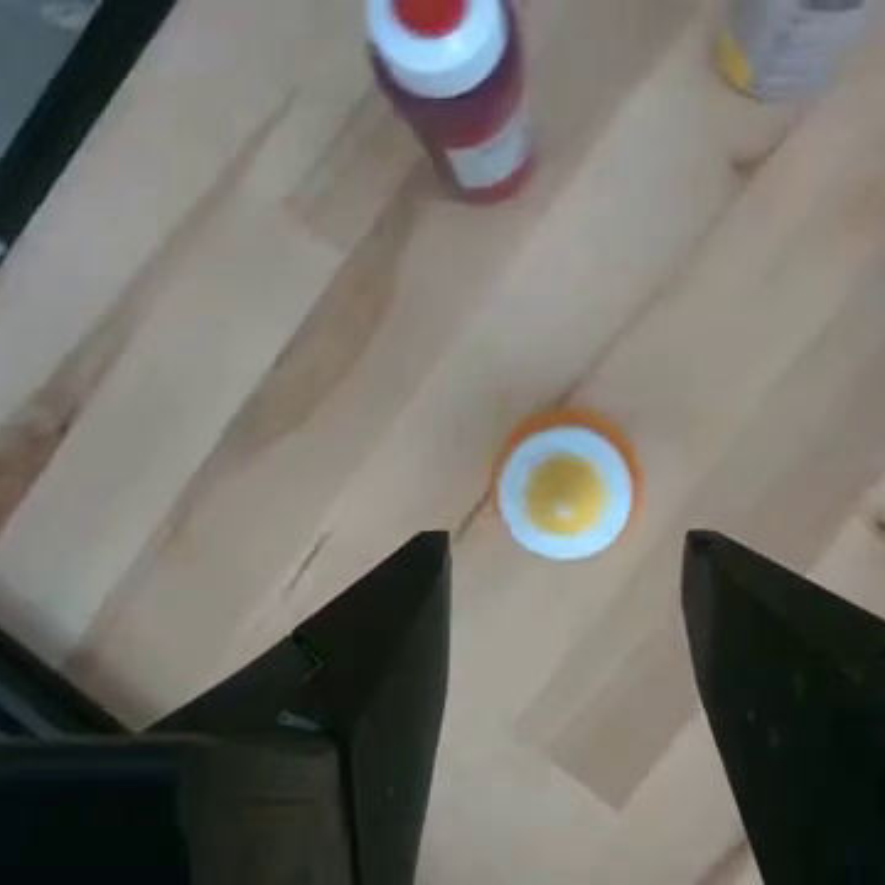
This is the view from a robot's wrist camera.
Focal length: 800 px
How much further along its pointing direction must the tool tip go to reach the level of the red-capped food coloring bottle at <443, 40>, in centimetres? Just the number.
7.9
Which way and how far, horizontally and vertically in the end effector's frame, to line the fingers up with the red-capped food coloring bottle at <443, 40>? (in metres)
left by 0.023 / up by 0.075
